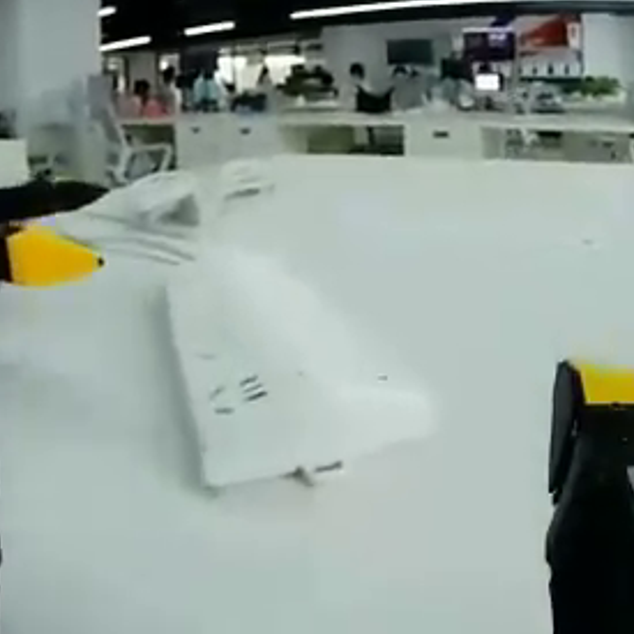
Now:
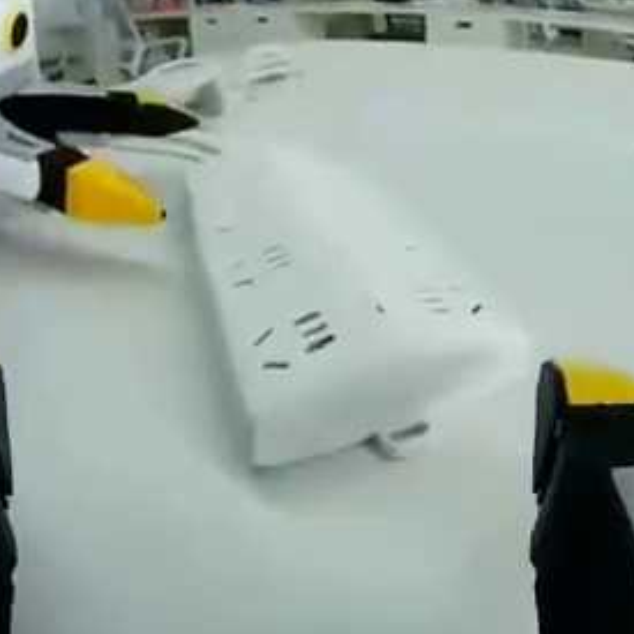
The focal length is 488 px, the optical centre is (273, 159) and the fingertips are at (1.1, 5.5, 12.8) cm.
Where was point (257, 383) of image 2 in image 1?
[209, 424]
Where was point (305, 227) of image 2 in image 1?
[256, 317]
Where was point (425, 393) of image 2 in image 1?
[340, 437]
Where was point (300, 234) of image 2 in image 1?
[252, 322]
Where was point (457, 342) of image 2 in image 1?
[367, 402]
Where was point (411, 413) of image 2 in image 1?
[331, 452]
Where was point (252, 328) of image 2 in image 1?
[209, 387]
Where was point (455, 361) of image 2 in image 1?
[364, 415]
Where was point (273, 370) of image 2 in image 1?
[221, 414]
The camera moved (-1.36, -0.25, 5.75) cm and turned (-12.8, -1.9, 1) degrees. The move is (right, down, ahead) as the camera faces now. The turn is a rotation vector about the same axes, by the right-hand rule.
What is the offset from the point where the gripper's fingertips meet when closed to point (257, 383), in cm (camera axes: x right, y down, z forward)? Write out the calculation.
In image 1: (209, 424)
Lens distortion: too large to triangulate
Depth: about 13.9 cm
Right of the camera: about -0.5 cm
Down from the camera: about 6.9 cm
Offset = (right, down, depth) - fingertips = (-0.5, 6.9, 13.9) - (1.1, 5.5, 12.8) = (-1.6, 1.4, 1.1) cm
Between the fingers? maybe
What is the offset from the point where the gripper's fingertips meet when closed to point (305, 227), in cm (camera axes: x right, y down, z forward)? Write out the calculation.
In image 1: (256, 317)
Lens distortion: small
Corrected for the turn = (256, 317) rotated by (12.8, 1.9, -1) degrees = (274, 203)
Shift in x = 274 - 305 = -31 px
Pixels from centre = 274 - 273 = 1 px
Depth = (focal length * move right - pixels from centre * move ahead) / shift = (488 * (-1.36) - 1 * 5.75) / (-31) = (-663.68 - 5.75) / (-31) = -669.43 / (-31) = 21.6 cm
Right of the camera = (x - centre x) * depth / focal length = (305 - 273) * 21.6 / 488 = 1.4 cm
Down from the camera = (y - centre y) * depth / focal length = (227 - 159) * 21.6 / 488 = 3.0 cm
Offset = (right, down, depth) - fingertips = (1.4, 3.0, 21.6) - (1.1, 5.5, 12.8) = (0.3, -2.5, 8.8) cm
Between the fingers? no
